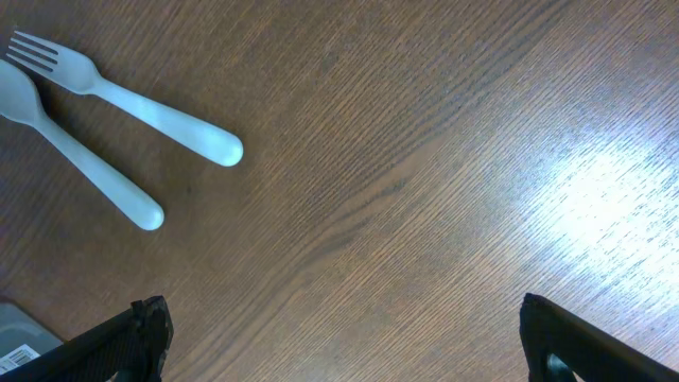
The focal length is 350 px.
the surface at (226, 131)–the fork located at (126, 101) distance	2.6 in
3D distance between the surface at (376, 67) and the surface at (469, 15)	2.5 in
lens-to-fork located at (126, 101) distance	8.8 in
